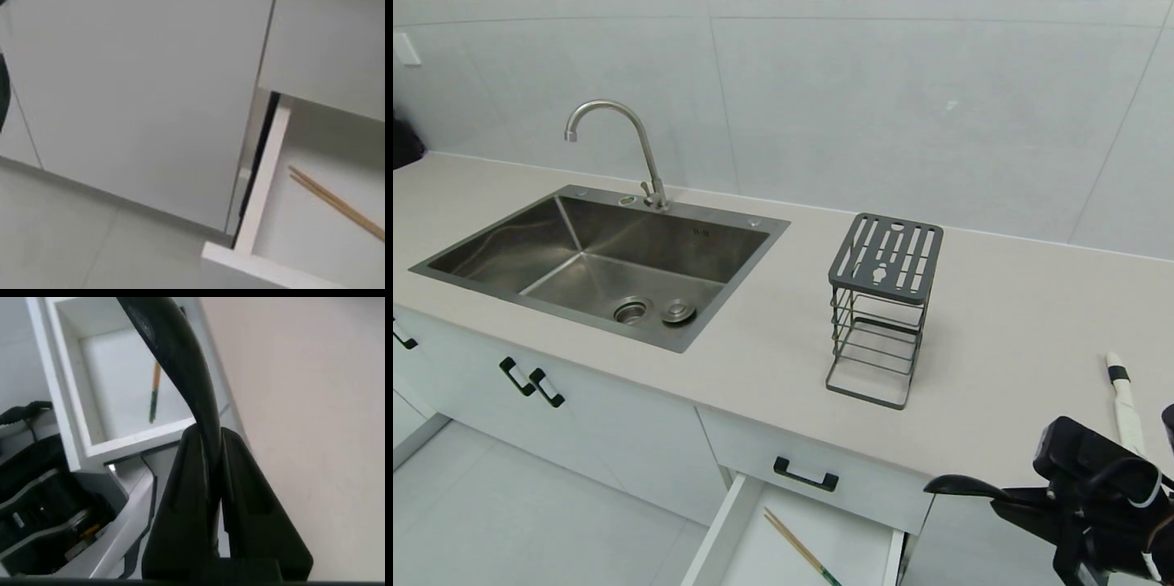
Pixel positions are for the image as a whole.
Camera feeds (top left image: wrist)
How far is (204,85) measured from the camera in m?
0.702

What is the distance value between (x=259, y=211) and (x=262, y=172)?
0.053m

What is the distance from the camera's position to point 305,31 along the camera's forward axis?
57.6 cm

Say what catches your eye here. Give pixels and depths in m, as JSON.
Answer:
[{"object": "drawer", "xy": [252, 199], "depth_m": 0.620}]

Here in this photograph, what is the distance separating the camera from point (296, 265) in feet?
2.402

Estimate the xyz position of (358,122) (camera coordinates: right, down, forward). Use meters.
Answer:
(0.259, -0.037, 0.863)

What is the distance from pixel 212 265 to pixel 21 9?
41.4 centimetres

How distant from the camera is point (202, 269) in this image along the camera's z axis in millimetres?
578

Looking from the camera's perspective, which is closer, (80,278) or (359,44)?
(359,44)

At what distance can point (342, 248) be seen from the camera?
752 millimetres

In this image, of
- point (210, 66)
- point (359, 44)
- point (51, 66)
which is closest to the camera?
point (359, 44)

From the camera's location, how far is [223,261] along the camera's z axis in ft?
1.834

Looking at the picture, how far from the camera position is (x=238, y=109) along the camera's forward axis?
722 mm

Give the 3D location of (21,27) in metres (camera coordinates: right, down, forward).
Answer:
(-0.242, -0.164, 0.725)

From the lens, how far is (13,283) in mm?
1060

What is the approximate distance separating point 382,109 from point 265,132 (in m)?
0.182

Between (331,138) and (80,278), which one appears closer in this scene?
(331,138)

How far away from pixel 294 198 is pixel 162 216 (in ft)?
1.391
